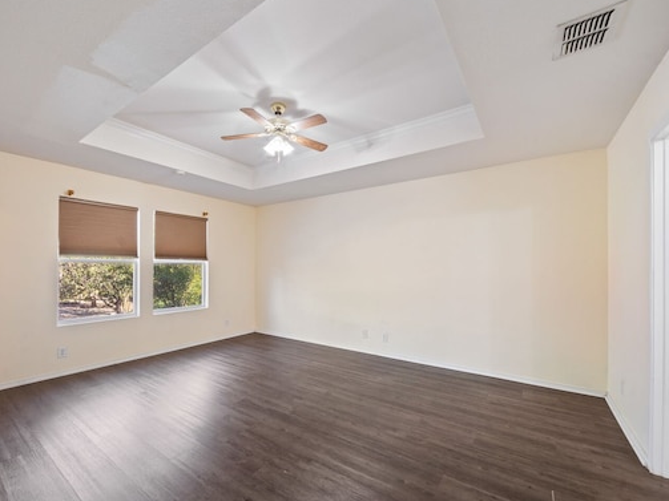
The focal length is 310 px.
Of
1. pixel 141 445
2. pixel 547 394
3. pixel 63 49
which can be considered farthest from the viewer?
pixel 547 394

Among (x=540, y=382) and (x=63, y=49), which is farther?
(x=540, y=382)

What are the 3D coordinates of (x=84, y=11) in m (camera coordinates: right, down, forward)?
(-1.23, -1.17, 1.47)

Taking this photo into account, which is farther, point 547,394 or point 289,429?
point 547,394

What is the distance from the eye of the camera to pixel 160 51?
176 centimetres

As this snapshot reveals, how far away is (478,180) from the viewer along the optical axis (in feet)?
12.8

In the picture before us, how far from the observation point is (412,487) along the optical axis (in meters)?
1.80

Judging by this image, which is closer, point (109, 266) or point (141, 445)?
point (141, 445)

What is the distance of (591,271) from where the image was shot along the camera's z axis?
10.7 ft

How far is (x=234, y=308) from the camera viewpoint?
18.3 ft

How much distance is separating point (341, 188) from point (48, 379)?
14.5 feet

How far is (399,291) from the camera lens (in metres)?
4.38

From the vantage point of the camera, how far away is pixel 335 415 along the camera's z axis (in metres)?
2.66

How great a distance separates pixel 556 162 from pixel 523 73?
1.90m

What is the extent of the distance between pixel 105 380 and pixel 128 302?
118 cm

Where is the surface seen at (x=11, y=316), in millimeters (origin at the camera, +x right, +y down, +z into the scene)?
(-3538, 727, 3095)

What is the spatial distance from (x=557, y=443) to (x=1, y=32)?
4.37m

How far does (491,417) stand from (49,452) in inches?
136

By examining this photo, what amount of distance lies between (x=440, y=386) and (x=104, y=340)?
4.24 meters

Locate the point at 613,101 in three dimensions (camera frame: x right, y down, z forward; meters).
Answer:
(1.99, -1.06, 2.37)

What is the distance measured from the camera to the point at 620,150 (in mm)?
2792

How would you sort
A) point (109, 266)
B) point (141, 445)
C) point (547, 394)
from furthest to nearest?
point (109, 266)
point (547, 394)
point (141, 445)

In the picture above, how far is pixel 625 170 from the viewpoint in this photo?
2628 millimetres
